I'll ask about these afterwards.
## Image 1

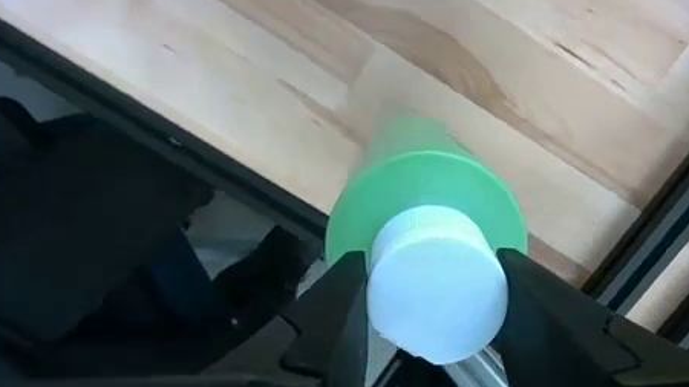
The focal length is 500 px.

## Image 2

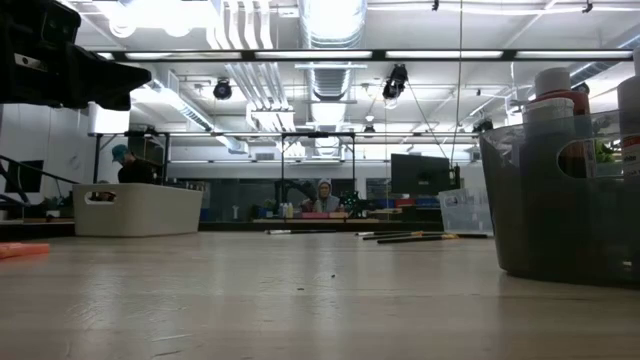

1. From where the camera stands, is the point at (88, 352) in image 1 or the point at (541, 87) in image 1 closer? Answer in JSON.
{"estimate": "point at (541, 87) in image 1"}
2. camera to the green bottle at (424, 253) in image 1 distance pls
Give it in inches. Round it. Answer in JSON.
{"estimate_in": 4}
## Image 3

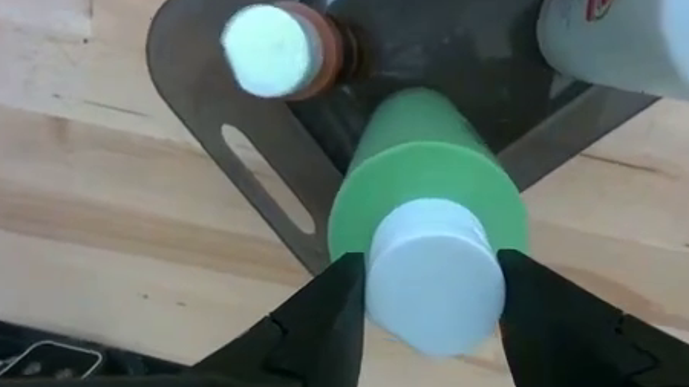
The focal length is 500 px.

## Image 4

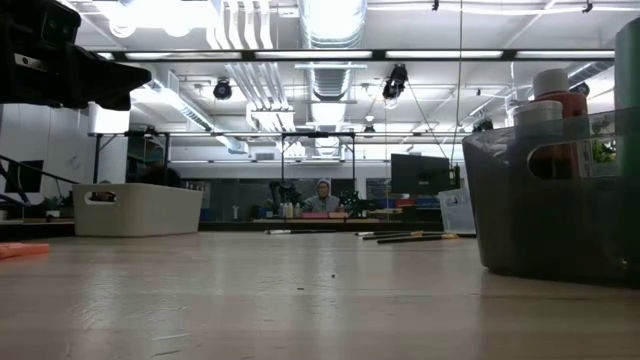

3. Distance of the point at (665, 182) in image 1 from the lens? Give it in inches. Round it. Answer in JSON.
{"estimate_in": 10}
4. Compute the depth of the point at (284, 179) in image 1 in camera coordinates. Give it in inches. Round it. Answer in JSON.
{"estimate_in": 11}
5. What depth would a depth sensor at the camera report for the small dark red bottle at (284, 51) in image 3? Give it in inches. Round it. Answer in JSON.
{"estimate_in": 6}
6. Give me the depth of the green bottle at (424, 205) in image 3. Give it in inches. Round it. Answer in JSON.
{"estimate_in": 5}
